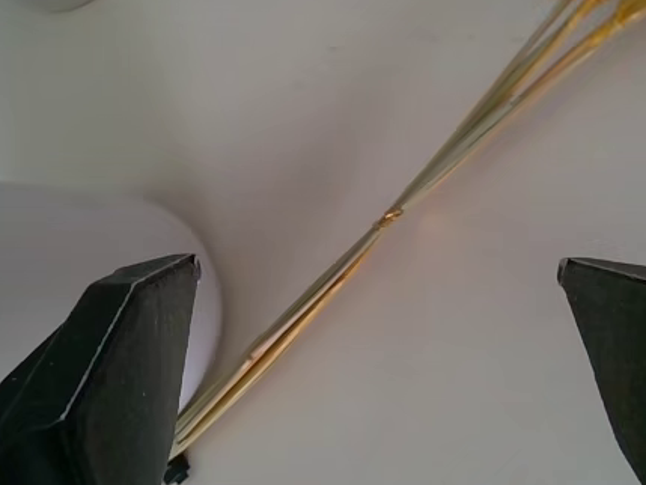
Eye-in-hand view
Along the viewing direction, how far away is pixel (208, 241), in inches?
About 7.8 inches
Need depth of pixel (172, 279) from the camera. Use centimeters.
About 9.2 centimeters
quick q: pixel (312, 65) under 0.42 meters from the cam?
Yes
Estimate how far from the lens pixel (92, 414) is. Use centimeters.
About 6.3 centimeters
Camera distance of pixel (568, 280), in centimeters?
About 10.2 centimeters
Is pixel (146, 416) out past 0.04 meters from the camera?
Yes
